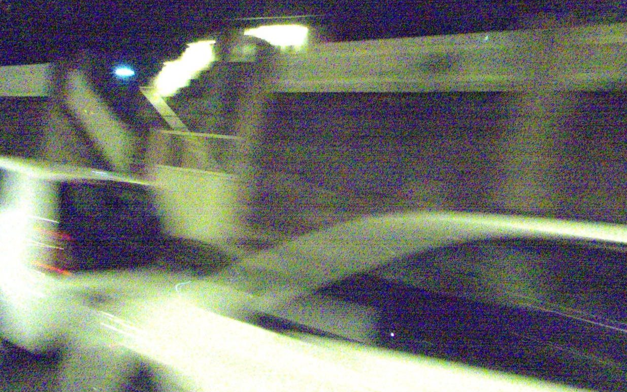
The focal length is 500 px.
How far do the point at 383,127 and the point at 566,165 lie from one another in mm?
2040

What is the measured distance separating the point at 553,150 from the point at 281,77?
12.1 ft

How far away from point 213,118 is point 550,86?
663 cm

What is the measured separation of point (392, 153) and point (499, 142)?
1213 mm

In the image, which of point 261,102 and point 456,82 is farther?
point 261,102

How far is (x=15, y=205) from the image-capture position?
135 inches

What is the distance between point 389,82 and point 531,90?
5.45 feet

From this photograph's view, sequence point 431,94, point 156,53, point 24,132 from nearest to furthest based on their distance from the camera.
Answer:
point 431,94
point 24,132
point 156,53

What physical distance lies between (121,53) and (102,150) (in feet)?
25.7

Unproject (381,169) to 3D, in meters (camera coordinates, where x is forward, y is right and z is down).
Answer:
(6.01, 0.81, -0.30)

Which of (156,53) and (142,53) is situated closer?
(156,53)

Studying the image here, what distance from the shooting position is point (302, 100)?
668 cm

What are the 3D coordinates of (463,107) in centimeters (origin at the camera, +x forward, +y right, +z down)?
(556, 166, -94)

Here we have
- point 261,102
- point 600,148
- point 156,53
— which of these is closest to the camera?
point 600,148

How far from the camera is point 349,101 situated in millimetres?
6357

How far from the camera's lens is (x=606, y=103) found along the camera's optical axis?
4.87 metres

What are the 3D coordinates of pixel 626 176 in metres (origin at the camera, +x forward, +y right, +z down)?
(4.71, 2.93, -0.18)

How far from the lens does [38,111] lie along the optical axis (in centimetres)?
978

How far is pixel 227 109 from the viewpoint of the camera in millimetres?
9920

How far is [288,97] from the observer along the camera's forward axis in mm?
6880

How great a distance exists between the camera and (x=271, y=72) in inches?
277

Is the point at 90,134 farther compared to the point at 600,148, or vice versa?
the point at 90,134

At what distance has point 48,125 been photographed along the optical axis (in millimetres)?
9596
